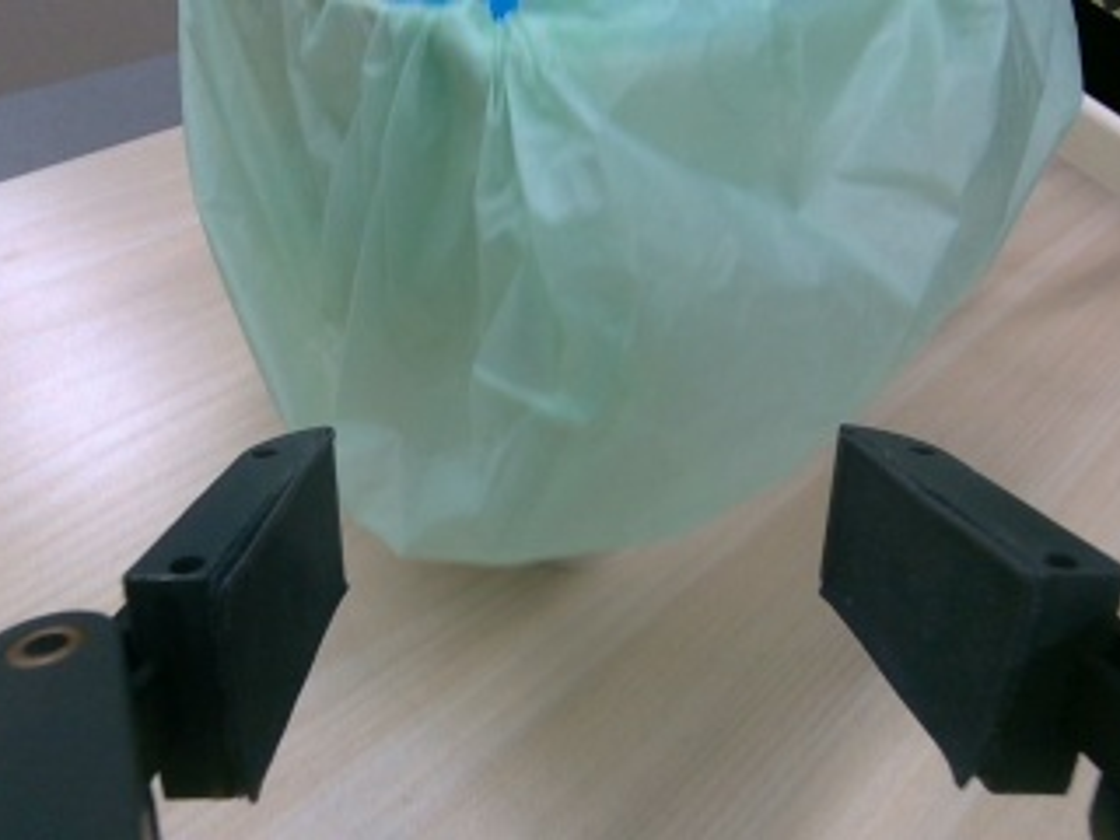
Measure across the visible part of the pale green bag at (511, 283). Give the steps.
Real size ≈ 15.4 cm
Edges: (225, 283), (974, 283)
Apparent size = 974 - 225 = 749 px
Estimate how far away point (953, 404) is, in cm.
26.7
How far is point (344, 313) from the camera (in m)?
0.173
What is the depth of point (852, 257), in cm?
11.6
